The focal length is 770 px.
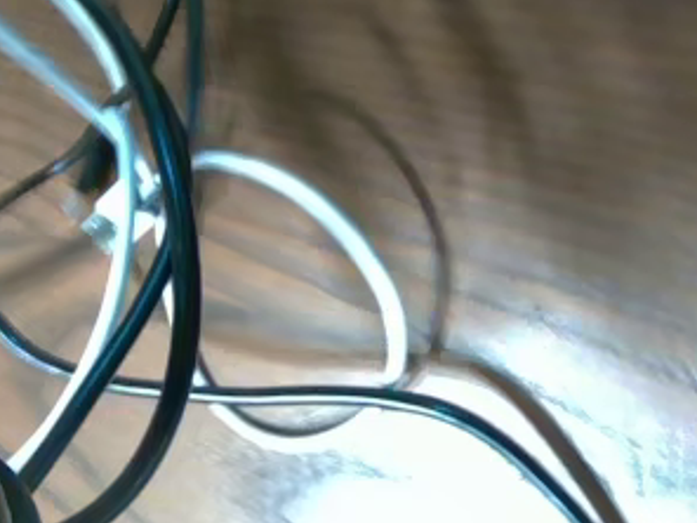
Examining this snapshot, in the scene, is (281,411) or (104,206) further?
(104,206)

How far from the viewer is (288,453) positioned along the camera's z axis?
0.198 m

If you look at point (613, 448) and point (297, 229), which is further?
point (297, 229)

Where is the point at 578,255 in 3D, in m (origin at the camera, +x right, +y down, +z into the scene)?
(0.048, -0.001, 0.161)

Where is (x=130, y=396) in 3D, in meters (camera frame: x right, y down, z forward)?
(-0.063, 0.039, 0.224)

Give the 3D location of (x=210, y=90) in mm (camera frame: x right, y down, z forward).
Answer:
(-38, -47, 206)

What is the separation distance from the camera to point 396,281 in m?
0.181

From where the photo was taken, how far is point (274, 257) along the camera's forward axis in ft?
0.650

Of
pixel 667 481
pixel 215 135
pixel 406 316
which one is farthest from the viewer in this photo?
pixel 215 135

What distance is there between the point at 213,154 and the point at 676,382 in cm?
12.7

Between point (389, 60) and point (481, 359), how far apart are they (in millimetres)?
73

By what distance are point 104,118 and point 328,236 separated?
83mm

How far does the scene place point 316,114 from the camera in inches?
7.48

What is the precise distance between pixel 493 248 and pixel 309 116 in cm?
5.8

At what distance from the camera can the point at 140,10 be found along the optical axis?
0.715ft

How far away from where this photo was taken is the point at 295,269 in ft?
0.639

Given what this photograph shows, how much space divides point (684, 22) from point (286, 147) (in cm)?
9.7

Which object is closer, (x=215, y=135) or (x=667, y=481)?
(x=667, y=481)

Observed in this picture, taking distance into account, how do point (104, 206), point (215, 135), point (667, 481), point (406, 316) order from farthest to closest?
point (104, 206), point (215, 135), point (406, 316), point (667, 481)

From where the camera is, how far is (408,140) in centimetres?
17.8

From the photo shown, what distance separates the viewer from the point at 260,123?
0.199 m

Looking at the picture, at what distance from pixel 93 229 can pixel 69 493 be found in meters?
0.081

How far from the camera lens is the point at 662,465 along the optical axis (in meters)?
0.154
